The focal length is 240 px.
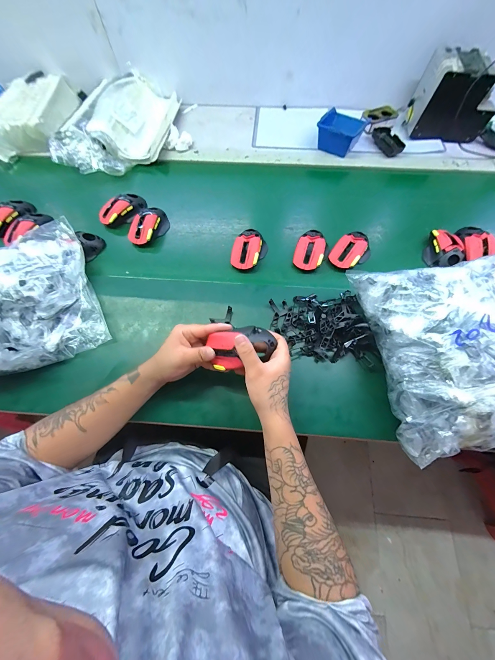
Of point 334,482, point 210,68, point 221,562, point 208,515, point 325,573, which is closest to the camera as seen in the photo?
point 221,562

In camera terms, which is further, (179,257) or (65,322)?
(179,257)

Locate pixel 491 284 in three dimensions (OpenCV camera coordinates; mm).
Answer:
(356, -66, 348)

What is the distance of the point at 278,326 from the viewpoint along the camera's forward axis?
1.596 ft

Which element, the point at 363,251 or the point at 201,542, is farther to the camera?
the point at 363,251

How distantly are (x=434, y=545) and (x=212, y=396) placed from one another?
1.134 metres

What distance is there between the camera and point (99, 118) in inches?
24.56

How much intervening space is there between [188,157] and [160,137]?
0.289 ft

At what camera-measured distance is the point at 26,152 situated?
2.215 feet

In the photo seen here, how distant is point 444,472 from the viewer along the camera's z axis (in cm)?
94.9

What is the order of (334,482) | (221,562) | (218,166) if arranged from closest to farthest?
(221,562) < (218,166) < (334,482)

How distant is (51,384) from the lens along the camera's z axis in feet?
1.518

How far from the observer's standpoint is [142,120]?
0.730 meters

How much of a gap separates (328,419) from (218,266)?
15.85 inches

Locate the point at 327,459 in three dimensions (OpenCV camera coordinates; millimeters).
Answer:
(367, 592, 1074)

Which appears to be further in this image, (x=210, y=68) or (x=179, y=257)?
(x=210, y=68)

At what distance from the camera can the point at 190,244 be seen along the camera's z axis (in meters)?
0.591

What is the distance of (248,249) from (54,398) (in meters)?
0.497

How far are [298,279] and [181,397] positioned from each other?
1.151ft

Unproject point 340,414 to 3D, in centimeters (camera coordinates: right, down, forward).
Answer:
(17.2, 15.6, 43.6)

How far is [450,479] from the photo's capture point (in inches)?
36.90

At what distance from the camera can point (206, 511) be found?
0.323m

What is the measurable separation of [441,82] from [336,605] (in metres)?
1.005
